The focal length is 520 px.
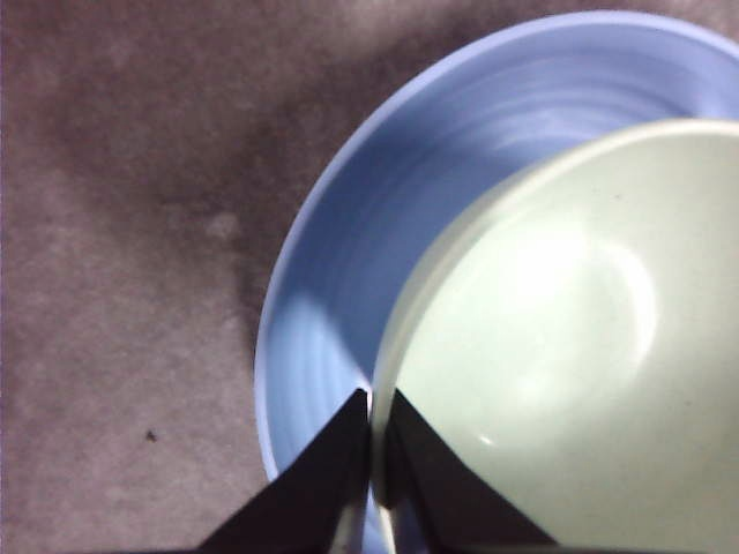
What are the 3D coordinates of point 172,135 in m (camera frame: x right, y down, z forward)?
(-0.060, -0.041, 0.153)

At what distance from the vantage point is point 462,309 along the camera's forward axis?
139 millimetres

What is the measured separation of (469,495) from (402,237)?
9.9 cm

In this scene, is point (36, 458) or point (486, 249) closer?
point (486, 249)

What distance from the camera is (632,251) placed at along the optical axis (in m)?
0.142

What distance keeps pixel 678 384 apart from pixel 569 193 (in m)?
0.069

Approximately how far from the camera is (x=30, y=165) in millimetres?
148

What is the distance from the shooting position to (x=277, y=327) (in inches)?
5.89

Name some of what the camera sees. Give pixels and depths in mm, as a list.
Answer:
- plate (346, 254): 157 mm

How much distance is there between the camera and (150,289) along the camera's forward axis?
0.160m

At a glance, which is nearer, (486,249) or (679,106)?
(486,249)

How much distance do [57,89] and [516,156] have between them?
0.136 metres

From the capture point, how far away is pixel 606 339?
15.1 cm

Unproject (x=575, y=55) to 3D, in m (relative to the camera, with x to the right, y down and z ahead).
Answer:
(0.057, -0.064, 0.153)

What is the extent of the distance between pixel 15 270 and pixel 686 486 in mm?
198

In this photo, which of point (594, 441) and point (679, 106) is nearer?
point (594, 441)

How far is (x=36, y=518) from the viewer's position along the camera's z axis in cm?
16.5

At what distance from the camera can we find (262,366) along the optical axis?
0.489ft
